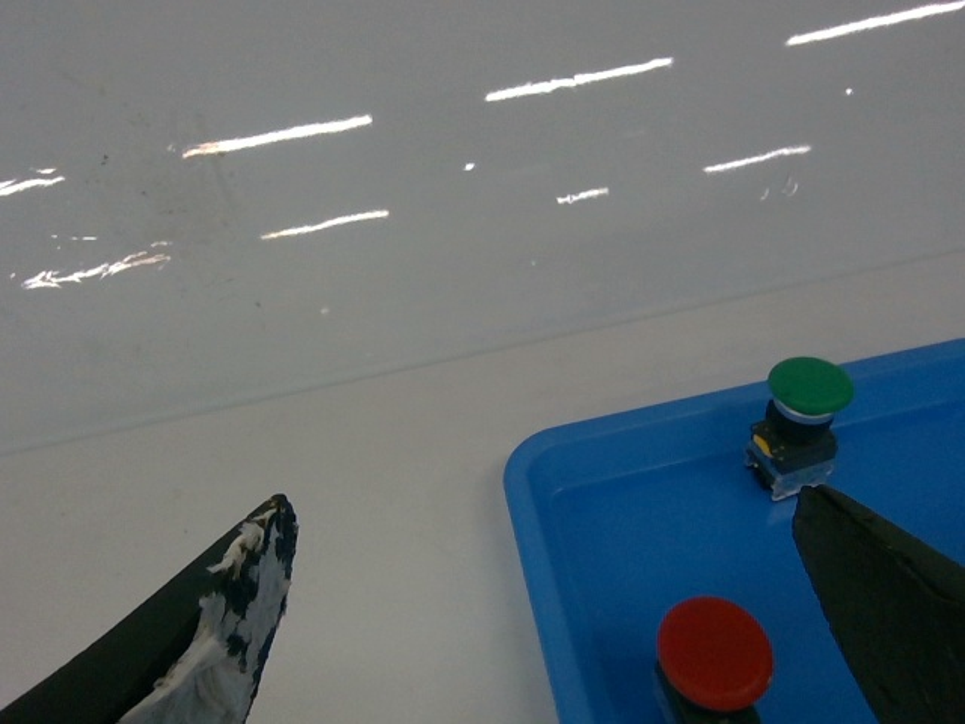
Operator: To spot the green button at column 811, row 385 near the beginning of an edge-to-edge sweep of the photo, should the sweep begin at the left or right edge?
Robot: Right
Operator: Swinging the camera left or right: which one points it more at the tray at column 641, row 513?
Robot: Right
